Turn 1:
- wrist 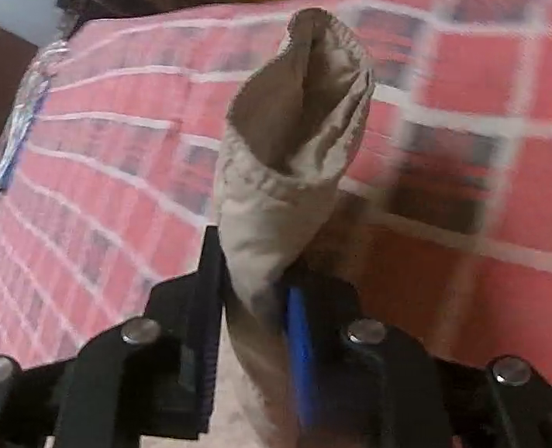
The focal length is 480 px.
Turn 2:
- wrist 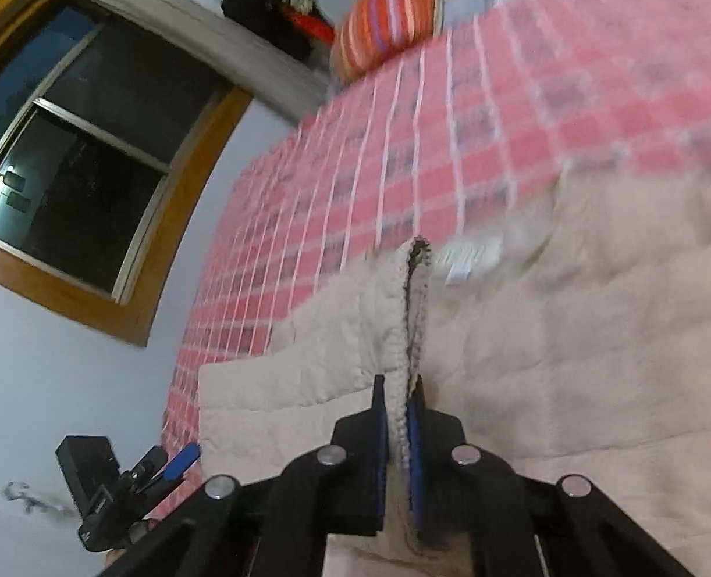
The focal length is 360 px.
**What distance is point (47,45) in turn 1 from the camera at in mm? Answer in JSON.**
{"result_mm": 2179}

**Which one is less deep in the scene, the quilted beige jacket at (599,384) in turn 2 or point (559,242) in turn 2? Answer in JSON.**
{"result": "quilted beige jacket at (599,384) in turn 2"}

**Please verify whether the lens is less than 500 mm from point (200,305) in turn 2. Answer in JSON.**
{"result": false}

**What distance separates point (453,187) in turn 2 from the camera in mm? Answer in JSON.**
{"result_mm": 301}

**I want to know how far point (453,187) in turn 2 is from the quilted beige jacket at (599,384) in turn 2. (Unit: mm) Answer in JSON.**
{"result_mm": 213}

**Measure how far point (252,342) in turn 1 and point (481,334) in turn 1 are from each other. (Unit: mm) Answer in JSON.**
{"result_mm": 72}

